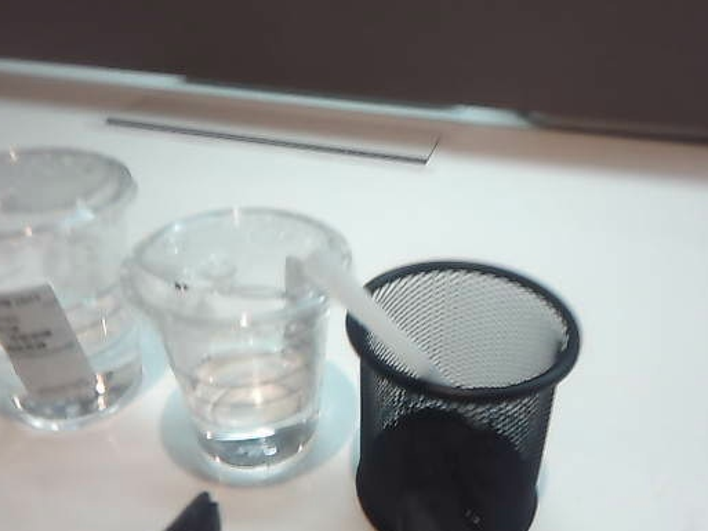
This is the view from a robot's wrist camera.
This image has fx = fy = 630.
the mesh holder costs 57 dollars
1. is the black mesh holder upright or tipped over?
it's standing upright.
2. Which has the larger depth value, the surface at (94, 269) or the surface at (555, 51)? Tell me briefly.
The surface at (555, 51) is further away.
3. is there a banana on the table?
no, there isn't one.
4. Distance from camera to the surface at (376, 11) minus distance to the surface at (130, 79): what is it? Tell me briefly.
Depth difference is -6.6in.
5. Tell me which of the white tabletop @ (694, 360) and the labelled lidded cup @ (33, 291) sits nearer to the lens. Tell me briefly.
The labelled lidded cup, I think.
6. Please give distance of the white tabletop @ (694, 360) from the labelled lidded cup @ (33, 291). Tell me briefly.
14.1in or so.
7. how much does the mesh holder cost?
it costs 57 dollars.
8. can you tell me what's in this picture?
two clear plastic cups and a black mesh holder with a white stick-like thing leaning out of it, all on a white table.
